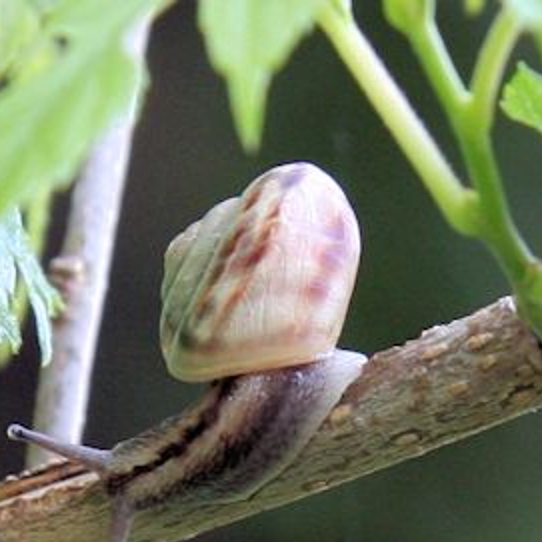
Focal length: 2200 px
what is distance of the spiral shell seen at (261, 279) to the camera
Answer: 17.2 centimetres
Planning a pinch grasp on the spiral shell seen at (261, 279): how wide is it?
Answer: 1.5 centimetres
